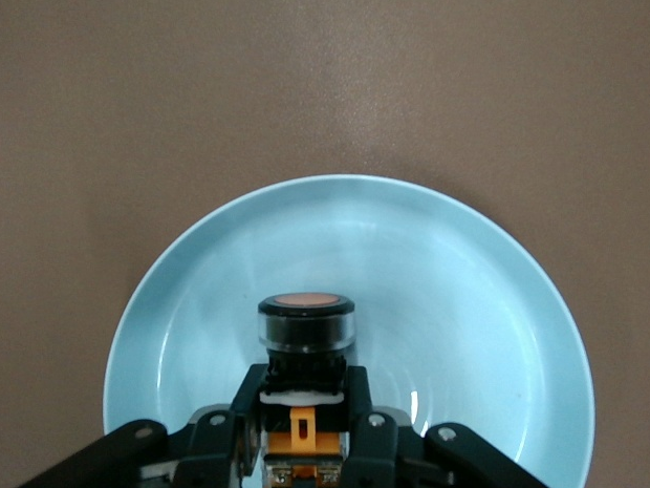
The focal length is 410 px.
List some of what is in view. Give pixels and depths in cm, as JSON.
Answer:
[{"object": "orange switch", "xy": [305, 326], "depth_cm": 13.3}]

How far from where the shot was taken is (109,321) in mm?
175

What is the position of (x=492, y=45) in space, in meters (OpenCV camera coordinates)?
(0.066, -0.079, 0.160)

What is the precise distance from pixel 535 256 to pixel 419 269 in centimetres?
4.9

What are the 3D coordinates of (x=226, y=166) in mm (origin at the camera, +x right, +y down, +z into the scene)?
(-40, -32, 168)

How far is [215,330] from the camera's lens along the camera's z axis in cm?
16.8

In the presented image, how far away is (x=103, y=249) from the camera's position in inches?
6.81

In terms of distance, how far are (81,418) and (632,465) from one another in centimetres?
24.0

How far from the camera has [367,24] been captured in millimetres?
162

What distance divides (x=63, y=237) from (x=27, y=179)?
0.028 meters

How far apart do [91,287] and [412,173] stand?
0.144 meters

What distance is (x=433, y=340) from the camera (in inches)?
6.46

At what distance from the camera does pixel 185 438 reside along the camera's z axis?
0.116m

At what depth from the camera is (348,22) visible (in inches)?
6.38

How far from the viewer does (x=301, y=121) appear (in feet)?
0.543
